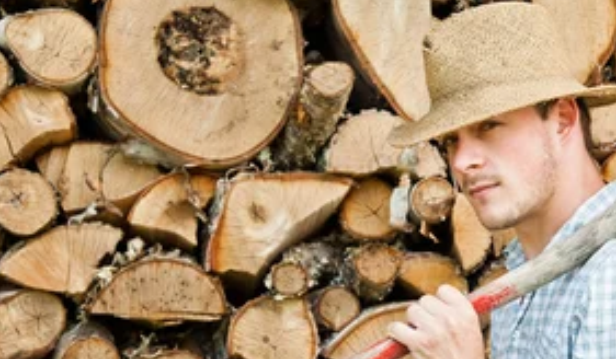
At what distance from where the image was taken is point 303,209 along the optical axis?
10.0ft

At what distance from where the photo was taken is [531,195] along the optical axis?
2.20m

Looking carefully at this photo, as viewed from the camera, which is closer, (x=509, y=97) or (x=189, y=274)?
(x=509, y=97)

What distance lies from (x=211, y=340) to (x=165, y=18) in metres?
0.82

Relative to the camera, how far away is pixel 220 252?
303 cm

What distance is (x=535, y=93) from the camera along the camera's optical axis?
2156 mm

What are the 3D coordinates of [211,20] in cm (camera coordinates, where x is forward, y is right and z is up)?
(308, -23, 39)

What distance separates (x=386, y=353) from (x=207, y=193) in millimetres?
1008

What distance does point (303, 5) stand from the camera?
10.5ft

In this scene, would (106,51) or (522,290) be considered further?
(106,51)

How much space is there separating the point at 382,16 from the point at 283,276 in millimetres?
685

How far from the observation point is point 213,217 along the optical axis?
120 inches

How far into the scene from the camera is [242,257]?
304 centimetres

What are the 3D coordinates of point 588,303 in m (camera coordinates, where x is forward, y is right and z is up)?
(1.98, 0.44, -0.20)

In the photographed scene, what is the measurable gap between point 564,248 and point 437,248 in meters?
1.09

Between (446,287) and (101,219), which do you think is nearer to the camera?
(446,287)

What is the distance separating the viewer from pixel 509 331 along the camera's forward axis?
2354 mm

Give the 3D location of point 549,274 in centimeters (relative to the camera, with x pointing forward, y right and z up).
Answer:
(218, 42, -17)

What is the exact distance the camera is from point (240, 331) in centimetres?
304

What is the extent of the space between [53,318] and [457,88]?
1275mm

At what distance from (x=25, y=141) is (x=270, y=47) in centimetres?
63
